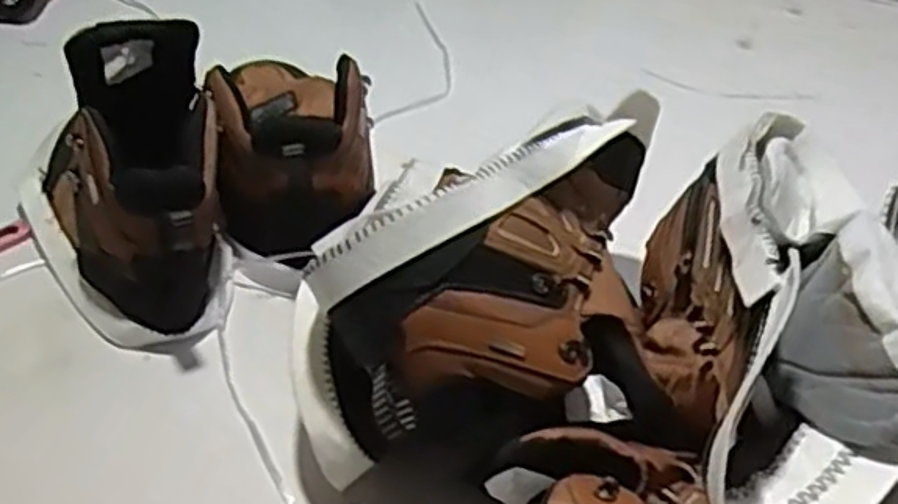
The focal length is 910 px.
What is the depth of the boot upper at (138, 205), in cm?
65.6
